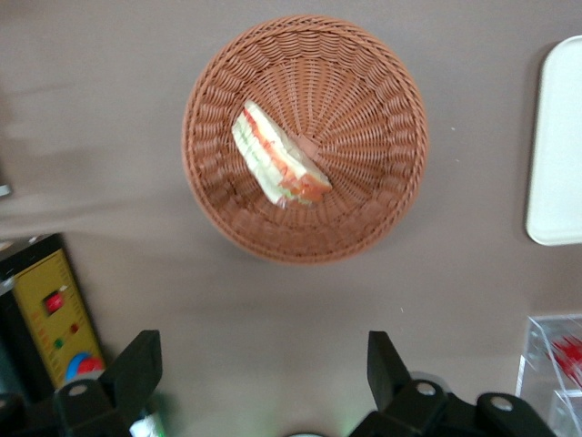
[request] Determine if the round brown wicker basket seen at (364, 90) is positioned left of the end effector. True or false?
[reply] False
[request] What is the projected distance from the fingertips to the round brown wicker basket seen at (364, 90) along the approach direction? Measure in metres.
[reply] 0.307 m
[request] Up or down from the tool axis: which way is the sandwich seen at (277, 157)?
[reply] Up
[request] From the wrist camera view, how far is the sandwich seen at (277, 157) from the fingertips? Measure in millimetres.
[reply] 242 mm
